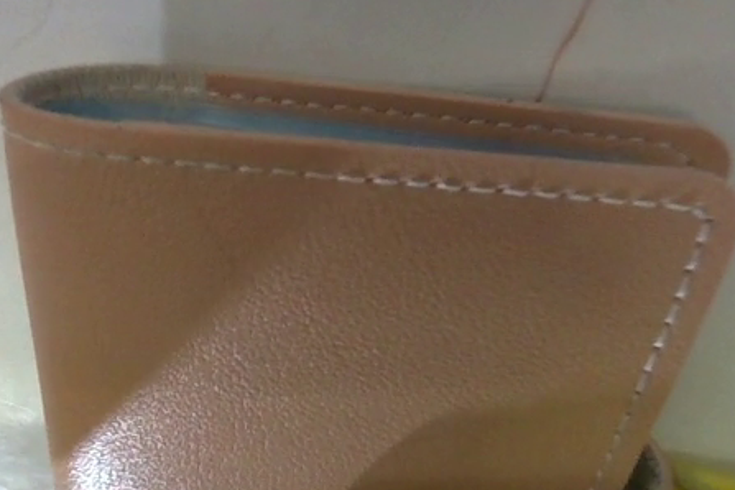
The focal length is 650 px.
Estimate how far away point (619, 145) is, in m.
0.070
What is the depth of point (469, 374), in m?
0.067
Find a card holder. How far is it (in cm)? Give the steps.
Pixel: (362, 341)
Endpoints: (36, 358), (686, 358)
Size in the image = 686 - 36 = 650 px
Actual size: about 6.9 cm
Distance = focal length * actual size / size in the image = 650 * 6.9 / 650 = 6.9 cm
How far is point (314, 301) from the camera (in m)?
0.063
